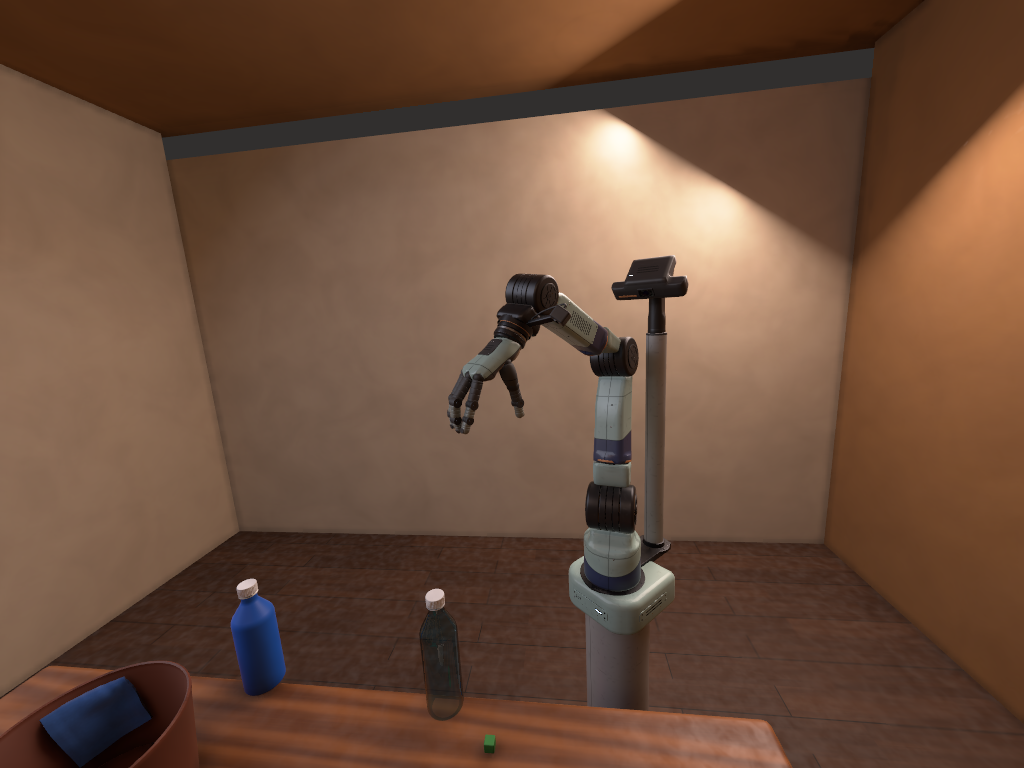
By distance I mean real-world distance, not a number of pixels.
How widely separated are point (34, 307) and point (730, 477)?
3655mm

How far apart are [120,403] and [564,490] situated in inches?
100.46

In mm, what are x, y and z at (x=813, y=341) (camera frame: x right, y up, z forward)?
(1660, 234, 2169)

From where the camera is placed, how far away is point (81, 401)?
1963mm

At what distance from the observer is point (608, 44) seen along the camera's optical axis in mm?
1799

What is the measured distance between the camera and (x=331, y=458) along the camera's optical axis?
2.676m

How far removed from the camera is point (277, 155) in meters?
2.334

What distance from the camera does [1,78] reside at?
5.619 ft

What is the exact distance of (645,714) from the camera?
724 millimetres

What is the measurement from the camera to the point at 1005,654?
139.7 cm

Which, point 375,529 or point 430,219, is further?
point 375,529

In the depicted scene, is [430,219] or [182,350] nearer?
[430,219]

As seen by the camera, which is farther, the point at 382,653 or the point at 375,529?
the point at 375,529

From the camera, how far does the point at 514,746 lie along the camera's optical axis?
2.241ft

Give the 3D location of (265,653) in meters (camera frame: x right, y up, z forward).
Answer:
(-0.498, -0.544, 0.795)

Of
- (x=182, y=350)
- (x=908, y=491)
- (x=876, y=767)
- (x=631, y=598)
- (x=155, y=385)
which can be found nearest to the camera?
(x=631, y=598)

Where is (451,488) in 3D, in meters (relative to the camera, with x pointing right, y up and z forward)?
(-0.401, -0.692, 2.608)

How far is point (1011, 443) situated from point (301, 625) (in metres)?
3.003

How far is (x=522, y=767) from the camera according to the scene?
651 mm

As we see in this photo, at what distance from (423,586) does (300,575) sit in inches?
30.75

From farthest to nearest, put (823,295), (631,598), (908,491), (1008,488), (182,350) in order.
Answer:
(182,350), (823,295), (908,491), (1008,488), (631,598)

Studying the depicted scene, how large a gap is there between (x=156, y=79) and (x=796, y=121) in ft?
10.272

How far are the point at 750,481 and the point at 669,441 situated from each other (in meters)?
0.535
